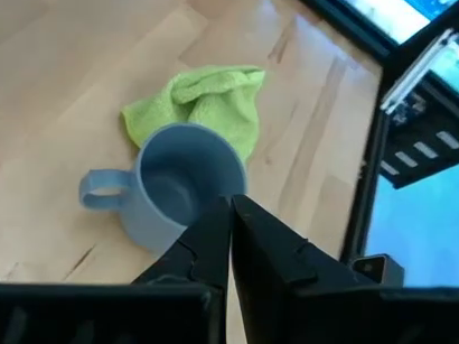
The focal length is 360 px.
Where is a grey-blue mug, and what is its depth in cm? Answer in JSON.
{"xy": [183, 185], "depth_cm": 34.0}
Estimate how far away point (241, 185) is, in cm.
28.7
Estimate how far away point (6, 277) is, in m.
0.266
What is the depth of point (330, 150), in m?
0.486
